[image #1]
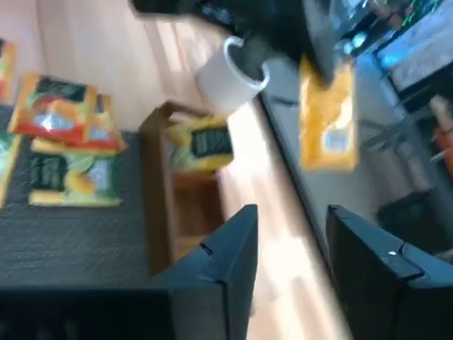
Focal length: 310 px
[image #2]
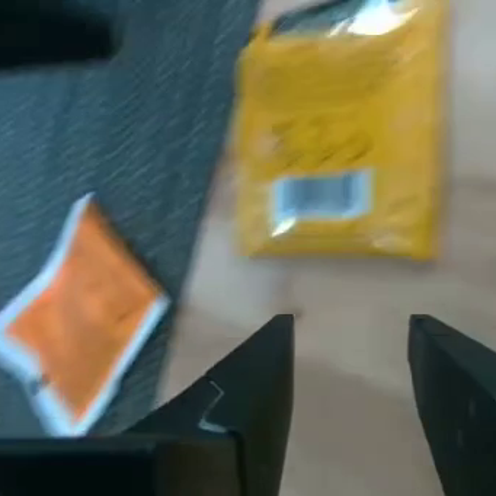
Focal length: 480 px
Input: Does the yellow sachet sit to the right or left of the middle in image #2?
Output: right
